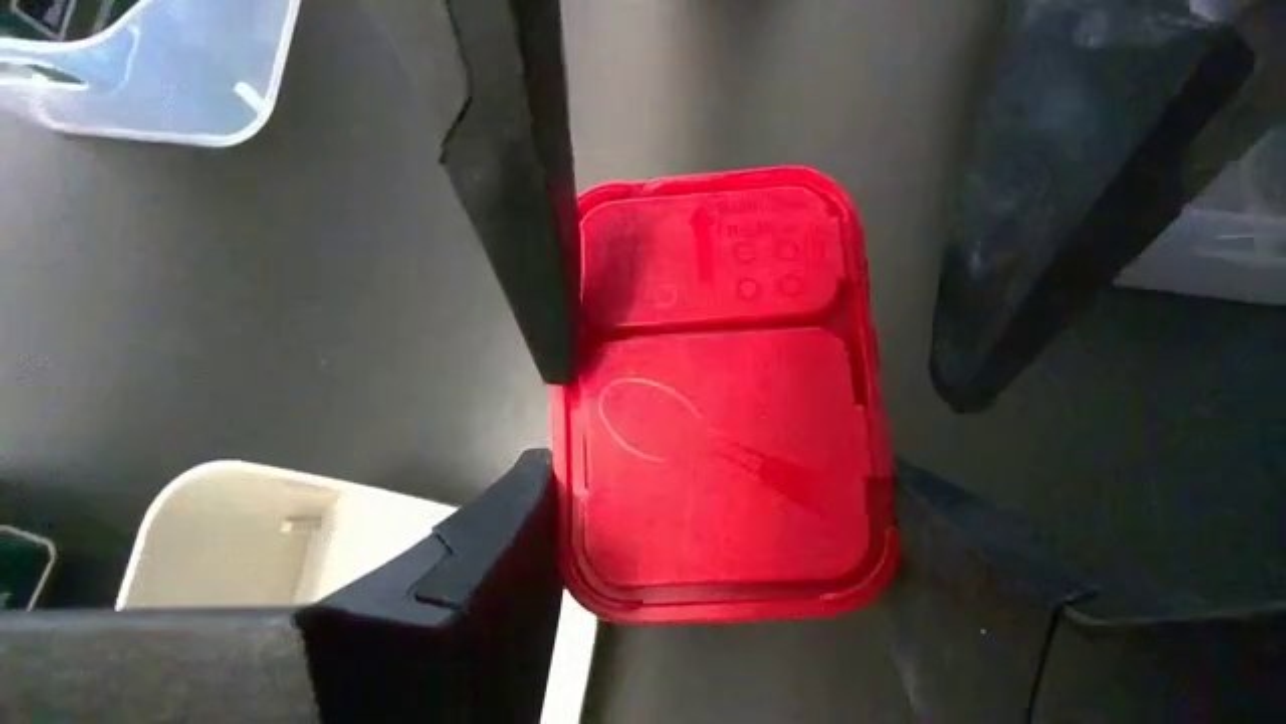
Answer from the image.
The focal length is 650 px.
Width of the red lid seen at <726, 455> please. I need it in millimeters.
approx. 47 mm

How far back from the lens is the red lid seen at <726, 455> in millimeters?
approx. 93 mm

